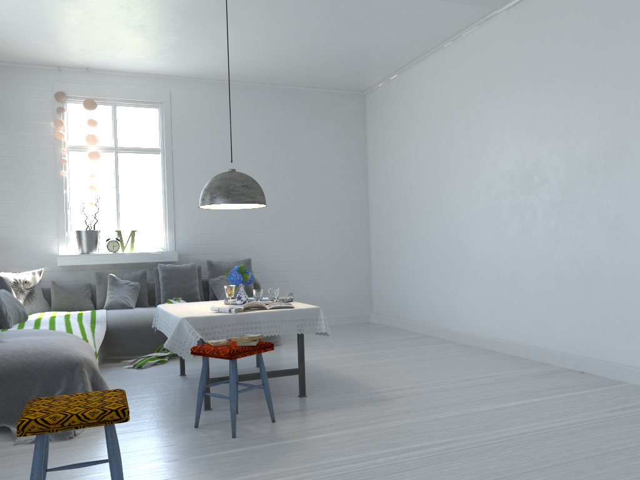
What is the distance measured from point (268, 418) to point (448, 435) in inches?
49.6

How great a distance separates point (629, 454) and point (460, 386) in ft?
5.46

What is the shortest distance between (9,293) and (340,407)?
3631mm

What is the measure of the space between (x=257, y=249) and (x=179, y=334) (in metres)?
4.15

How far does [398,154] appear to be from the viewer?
7.97m

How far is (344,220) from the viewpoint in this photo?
875 cm

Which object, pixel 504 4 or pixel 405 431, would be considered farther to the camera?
pixel 504 4

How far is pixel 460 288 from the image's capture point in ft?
22.0

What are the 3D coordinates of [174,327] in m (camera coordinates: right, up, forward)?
(-1.14, -0.60, 4.34)

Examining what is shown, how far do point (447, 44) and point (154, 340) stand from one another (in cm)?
498

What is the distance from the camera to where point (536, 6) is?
17.8 feet

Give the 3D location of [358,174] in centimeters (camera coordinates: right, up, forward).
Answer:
(61, 121, 886)

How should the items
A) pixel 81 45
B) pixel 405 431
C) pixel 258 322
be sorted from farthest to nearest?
pixel 81 45, pixel 258 322, pixel 405 431

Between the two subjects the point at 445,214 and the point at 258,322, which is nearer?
the point at 258,322

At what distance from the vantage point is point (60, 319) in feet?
19.3

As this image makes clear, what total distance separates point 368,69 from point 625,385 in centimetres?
521

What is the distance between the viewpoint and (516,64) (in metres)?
5.70

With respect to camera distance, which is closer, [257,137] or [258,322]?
[258,322]

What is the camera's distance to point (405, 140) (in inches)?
306

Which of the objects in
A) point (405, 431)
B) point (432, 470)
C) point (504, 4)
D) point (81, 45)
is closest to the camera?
point (432, 470)

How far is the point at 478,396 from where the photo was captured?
4314mm

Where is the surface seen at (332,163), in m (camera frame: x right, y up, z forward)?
(0.19, 1.36, 8.69)

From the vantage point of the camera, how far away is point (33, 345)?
13.5 ft
